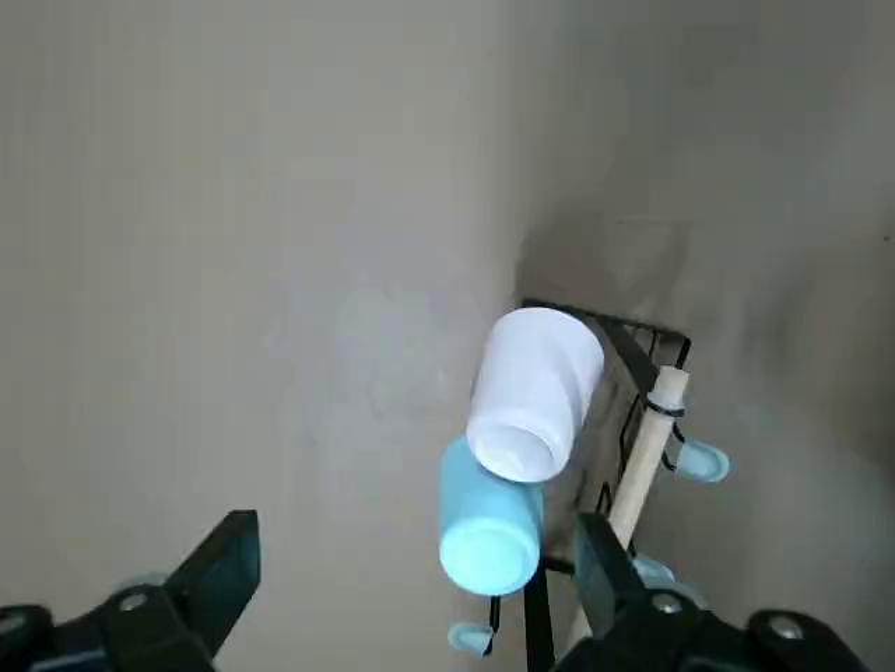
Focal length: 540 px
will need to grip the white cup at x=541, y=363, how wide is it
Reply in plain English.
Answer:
6.6 cm, roughly.
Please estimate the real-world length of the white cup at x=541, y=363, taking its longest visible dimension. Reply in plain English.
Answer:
About 10.6 cm, I think.
